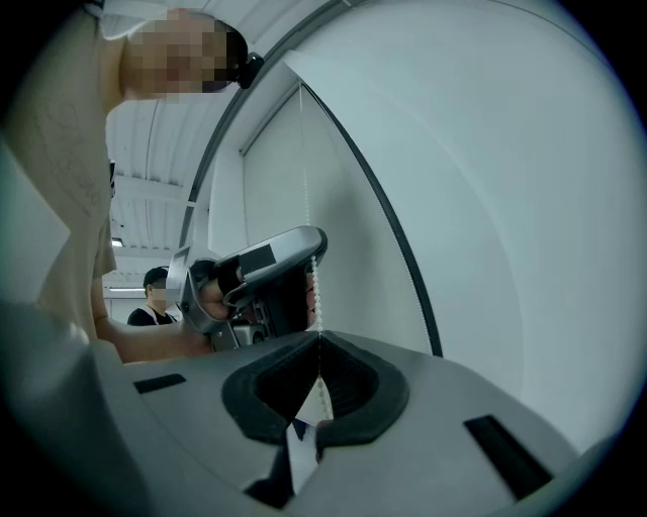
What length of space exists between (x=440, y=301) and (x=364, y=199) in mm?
319

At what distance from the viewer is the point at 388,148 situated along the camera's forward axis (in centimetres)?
36.5

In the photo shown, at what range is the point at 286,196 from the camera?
63.1cm

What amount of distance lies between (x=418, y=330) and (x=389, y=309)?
8.2cm

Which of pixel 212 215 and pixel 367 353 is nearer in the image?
pixel 367 353

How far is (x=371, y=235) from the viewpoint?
0.38 m

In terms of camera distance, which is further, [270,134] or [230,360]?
[270,134]

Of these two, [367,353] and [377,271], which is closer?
[367,353]

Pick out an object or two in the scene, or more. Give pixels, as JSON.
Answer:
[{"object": "beads", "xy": [317, 297]}]

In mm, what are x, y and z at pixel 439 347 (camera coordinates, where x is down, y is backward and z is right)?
(203, -255, 260)

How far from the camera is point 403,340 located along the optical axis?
0.31m

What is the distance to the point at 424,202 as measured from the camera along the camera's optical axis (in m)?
0.31

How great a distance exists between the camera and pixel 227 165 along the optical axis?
3.129 ft

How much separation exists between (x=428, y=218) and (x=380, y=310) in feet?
0.81

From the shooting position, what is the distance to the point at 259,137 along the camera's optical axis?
3.169 ft

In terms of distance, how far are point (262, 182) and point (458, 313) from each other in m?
1.00

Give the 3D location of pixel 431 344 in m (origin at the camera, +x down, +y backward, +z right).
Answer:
(0.198, -0.267, 0.245)

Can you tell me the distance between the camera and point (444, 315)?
26.2cm
